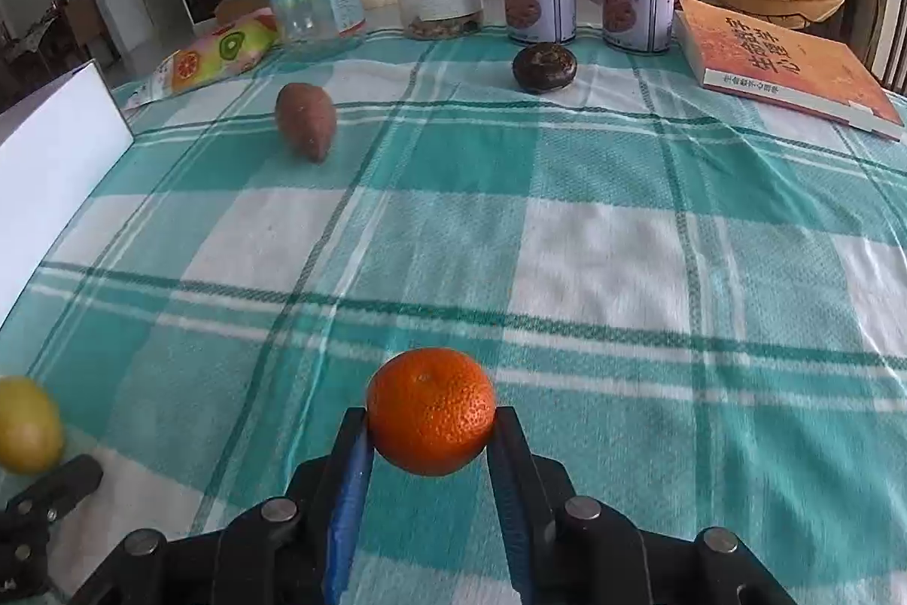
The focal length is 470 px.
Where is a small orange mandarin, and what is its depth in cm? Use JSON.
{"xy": [430, 401], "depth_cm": 10.3}
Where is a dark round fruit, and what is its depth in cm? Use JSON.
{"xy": [543, 68], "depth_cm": 28.2}
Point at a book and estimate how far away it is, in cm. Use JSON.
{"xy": [741, 54], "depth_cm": 26.4}
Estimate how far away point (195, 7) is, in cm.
258.5
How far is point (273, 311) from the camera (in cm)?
20.5
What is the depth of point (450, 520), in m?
0.139
